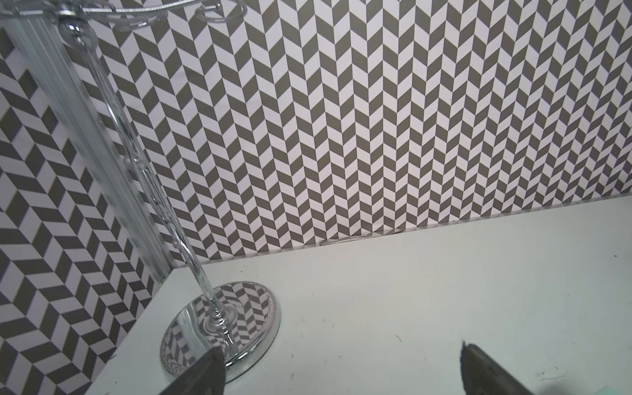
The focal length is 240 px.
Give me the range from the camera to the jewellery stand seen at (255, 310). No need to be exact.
Roughly 33 cm

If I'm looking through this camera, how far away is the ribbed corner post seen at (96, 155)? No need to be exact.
Roughly 39 cm

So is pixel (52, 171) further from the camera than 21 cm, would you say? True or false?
True

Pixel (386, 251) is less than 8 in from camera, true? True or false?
False

